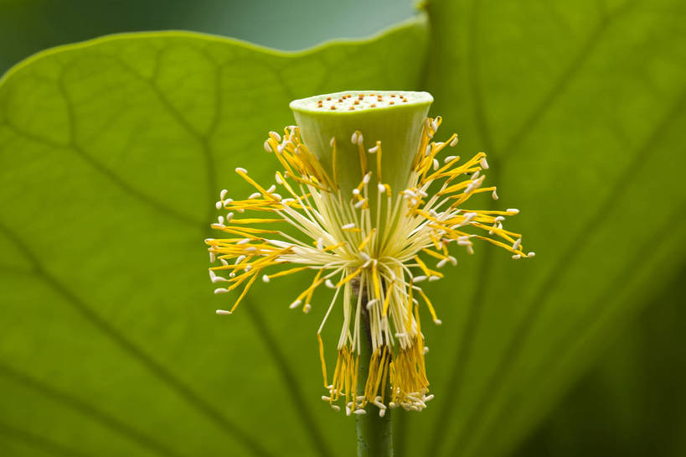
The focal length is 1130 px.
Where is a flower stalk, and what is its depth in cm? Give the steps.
Pixel: (371, 420)
Opposite edges: (363, 313), (376, 455)
Span in the image = √((376 - 363)² + (455 - 313)²) = 143 px
Physical span ≈ 3.3 cm
Depth = focal length · physical span / span in the image = 1130 · 3.3 / 143 = 26.1 cm
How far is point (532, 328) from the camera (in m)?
0.330
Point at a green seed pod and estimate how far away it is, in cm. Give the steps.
Pixel: (364, 132)
Opposite edges: (301, 129), (420, 136)
Span in the image = √((420 - 301)² + (136 - 129)²) = 119 px
Physical span ≈ 2.6 cm
Depth = focal length · physical span / span in the image = 1130 · 2.6 / 119 = 24.7 cm
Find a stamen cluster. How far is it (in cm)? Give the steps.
Pixel: (362, 251)
Opposite edges: (224, 191), (440, 322)
Span in the image = √((440 - 224)² + (322 - 191)²) = 253 px
Physical span ≈ 5.9 cm
Depth = focal length · physical span / span in the image = 1130 · 5.9 / 253 = 26.4 cm
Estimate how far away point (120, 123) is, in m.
0.286
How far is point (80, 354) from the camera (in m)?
0.306
